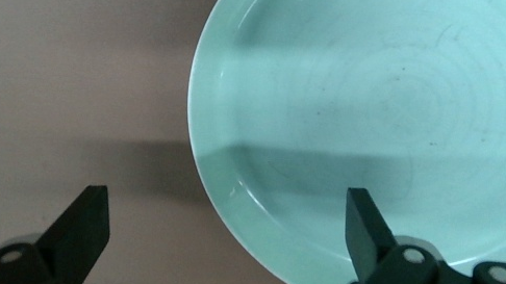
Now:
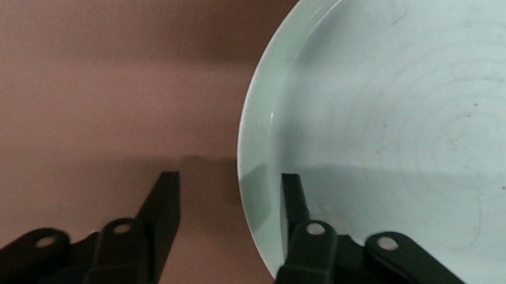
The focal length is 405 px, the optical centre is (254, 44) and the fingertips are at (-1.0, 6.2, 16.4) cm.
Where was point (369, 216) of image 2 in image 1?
[314, 174]
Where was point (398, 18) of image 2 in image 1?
out of view
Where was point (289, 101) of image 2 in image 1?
[236, 75]
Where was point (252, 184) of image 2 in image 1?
[209, 162]
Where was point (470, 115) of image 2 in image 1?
[398, 79]
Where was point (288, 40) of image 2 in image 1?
[230, 14]
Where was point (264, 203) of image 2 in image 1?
[226, 178]
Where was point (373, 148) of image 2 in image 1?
[313, 110]
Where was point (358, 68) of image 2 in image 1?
[297, 38]
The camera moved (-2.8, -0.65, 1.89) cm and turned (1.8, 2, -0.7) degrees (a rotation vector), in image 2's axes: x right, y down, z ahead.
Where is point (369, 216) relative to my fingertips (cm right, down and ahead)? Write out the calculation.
Match in image 1: (314, 174)
Lens distortion: small
With the camera's turn undone = (314, 174) rotated by (-1.8, -2, 0.7) degrees = (299, 188)
Parallax in x = 299 - 369 = -70 px
Pixels from centre = 299 - 254 = 45 px
Depth = (focal length × move right - pixels from centre × move ahead) / parallax = (405 × (-2.8) - 45 × 1.89) / (-70) = (-1134 - 85.05) / (-70) = -1219.05 / (-70) = 17.4 cm
Right of the camera = (x - centre x) × depth / focal length = (369 - 254) × 17.4 / 405 = 4.9 cm
Down from the camera = (y - centre y) × depth / focal length = (216 - 44) × 17.4 / 405 = 7.4 cm
From the fingertips = (right, down, depth) - fingertips = (4.9, 7.4, 17.4) - (-1.0, 6.2, 16.4) = (5.9, 1.2, 1.0) cm
Between the fingers? no
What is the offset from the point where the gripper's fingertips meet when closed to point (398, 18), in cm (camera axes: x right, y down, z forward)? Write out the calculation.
Match in image 1: out of view, so can't triangulate
Depth by eye ≈ 15.3 cm
Right of the camera = (x - centre x) × depth / focal length = (398 - 254) × 15.3 / 405 = 5.4 cm
Down from the camera = (y - centre y) × depth / focal length = (18 - 44) × 15.3 / 405 = -1.0 cm
From the fingertips = (right, down, depth) - fingertips = (5.4, -1.0, 15.3) - (-1.0, 6.2, 16.4) = (6.4, -7.2, -1.1) cm
Between the fingers? no
